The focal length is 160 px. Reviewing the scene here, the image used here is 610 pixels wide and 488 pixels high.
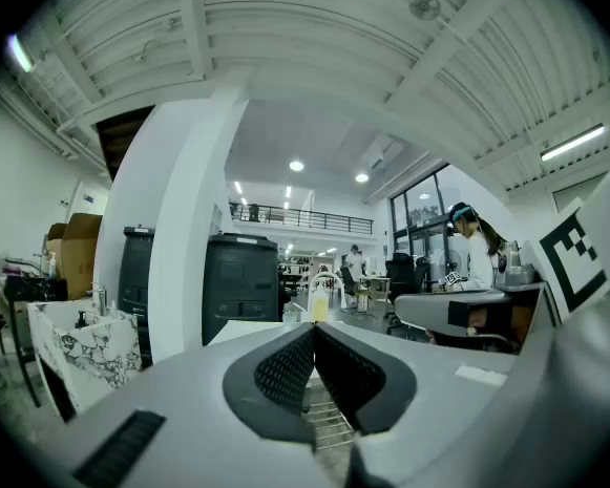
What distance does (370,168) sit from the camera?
5.272m

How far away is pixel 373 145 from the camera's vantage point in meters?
4.341

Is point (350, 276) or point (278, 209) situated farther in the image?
point (278, 209)

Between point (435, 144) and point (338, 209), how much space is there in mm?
5529

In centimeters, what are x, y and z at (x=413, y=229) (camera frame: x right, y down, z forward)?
(395.9, -53.8, 508.1)

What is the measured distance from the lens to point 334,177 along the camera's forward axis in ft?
19.951

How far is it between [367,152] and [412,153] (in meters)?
1.524

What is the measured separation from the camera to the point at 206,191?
82.5 centimetres

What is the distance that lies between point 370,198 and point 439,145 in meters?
5.545

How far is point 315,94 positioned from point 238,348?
1789mm

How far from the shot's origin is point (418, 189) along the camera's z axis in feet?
16.426

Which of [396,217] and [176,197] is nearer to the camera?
[176,197]

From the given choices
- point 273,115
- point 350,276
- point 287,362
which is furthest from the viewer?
point 273,115

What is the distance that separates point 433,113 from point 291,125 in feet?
12.869

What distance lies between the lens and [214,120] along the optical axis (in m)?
0.820

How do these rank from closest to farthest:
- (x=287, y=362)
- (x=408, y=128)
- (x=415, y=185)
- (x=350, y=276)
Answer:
(x=287, y=362), (x=408, y=128), (x=350, y=276), (x=415, y=185)

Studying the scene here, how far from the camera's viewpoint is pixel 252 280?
105.4cm

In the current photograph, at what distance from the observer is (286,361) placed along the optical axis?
0.074m

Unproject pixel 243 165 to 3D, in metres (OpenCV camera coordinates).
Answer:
(-2.412, -3.019, 5.572)

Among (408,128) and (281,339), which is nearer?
(281,339)

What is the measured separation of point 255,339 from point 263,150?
608.7cm

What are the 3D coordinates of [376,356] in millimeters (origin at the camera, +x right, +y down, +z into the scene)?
(32, 52, 60)

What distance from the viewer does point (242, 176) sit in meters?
5.953
